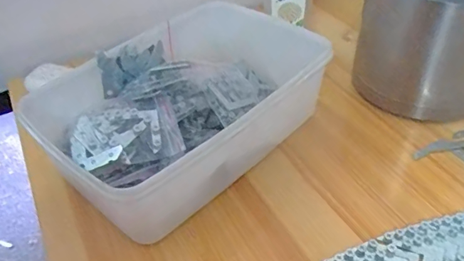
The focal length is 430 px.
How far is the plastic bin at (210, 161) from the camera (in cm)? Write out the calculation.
Edges: (96, 208), (318, 34)
True span ≈ 27.6 cm
Apparent span = √((318 - 96)² + (208 - 34)²) = 282 px
Depth = focal length · true span / apparent span = 430 · 27.6 / 282 = 42.1 cm
